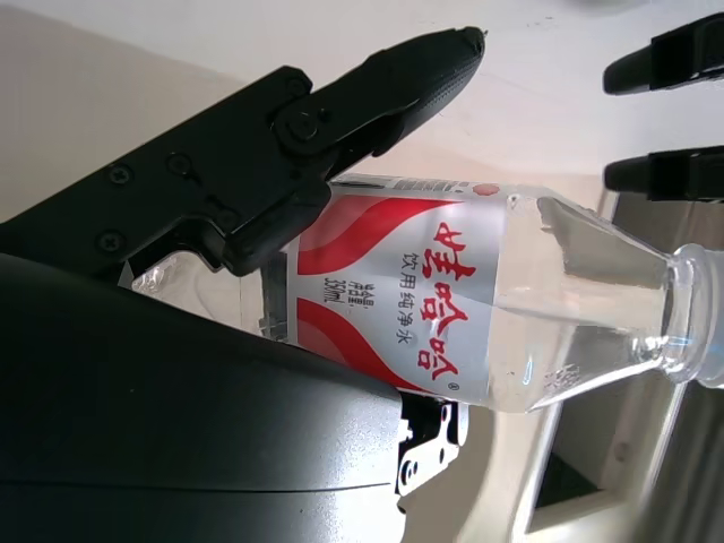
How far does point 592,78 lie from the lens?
0.35 metres
